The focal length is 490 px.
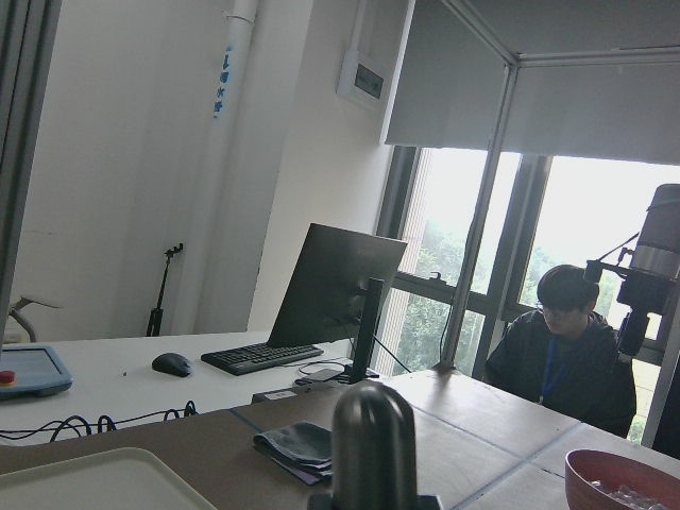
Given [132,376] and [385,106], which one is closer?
[132,376]

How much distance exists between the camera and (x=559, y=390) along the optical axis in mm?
1899

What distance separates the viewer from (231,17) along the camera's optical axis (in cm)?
261.7

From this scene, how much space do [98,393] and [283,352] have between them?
638mm

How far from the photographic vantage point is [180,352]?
1450 millimetres

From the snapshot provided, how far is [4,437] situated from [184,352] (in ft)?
2.128

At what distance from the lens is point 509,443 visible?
0.993 m

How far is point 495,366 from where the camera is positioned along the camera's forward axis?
2.065m

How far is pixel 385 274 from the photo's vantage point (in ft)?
4.975

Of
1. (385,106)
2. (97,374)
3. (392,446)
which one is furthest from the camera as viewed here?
(385,106)

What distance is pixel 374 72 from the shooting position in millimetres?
2927

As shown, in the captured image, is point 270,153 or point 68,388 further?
point 270,153

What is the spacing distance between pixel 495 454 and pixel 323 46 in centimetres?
227.8

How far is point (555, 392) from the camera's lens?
6.245ft

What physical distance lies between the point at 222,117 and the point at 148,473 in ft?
7.653

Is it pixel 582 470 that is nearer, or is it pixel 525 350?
pixel 582 470

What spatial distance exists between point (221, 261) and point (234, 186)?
1.388 ft

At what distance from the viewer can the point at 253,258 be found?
260.5 cm

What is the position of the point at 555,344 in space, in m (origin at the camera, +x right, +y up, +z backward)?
(0.843, -0.341, -1.941)

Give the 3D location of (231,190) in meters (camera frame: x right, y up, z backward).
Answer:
(-0.604, 0.371, -2.727)

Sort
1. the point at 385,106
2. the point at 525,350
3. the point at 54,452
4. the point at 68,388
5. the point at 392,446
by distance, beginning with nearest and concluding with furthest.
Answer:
the point at 392,446
the point at 54,452
the point at 68,388
the point at 525,350
the point at 385,106

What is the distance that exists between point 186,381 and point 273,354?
369 mm

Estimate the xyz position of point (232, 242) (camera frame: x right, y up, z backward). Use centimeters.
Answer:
(-59.3, 8.3, -270.3)
